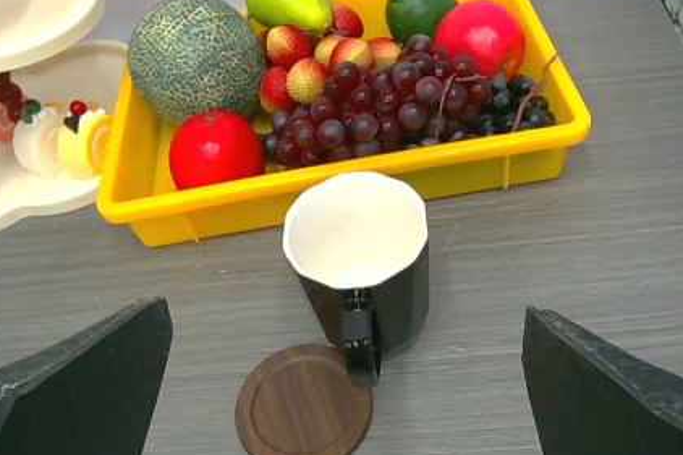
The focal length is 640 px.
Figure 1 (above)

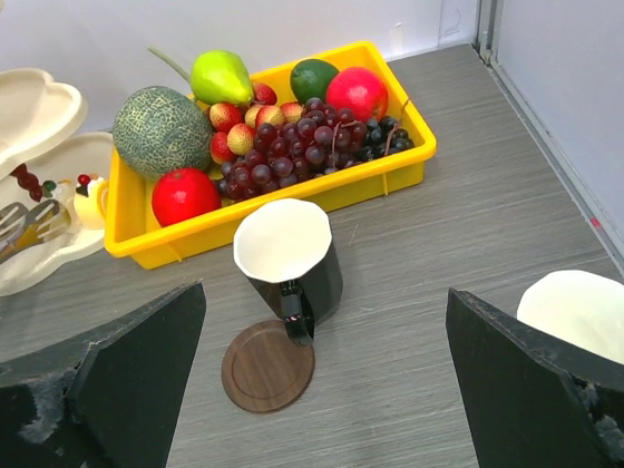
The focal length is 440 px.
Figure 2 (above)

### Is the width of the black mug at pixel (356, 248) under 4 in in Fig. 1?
yes

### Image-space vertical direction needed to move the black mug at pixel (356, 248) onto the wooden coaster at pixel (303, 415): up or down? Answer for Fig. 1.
down

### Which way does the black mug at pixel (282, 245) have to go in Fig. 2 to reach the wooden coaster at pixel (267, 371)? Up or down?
down

